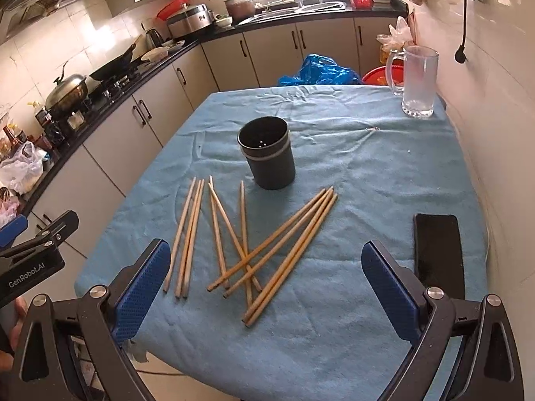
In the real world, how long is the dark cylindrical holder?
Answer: 12.4cm
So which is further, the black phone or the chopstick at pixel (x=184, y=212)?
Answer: the chopstick
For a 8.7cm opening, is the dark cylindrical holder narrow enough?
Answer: yep
